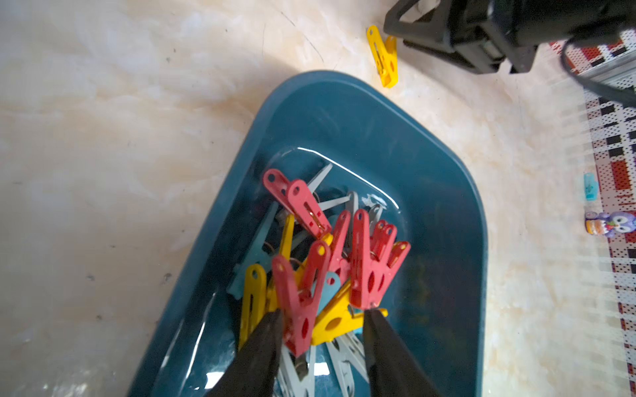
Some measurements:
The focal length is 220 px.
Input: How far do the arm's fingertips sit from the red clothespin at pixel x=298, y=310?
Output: approx. 2.0cm
